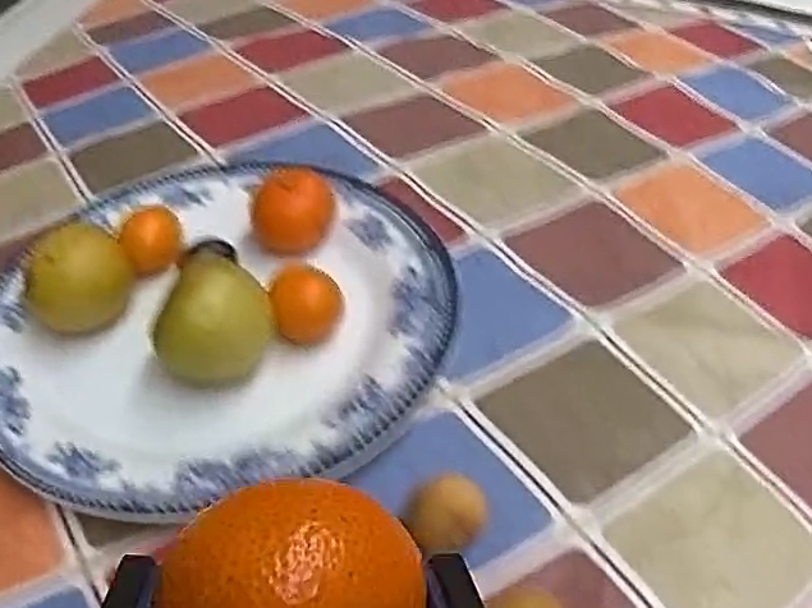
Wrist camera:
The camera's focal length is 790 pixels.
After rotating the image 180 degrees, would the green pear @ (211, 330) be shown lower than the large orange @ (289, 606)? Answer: Yes
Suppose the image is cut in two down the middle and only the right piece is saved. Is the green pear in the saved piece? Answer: No
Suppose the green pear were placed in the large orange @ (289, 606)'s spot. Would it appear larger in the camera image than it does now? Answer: Yes
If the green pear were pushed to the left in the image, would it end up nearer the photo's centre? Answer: No
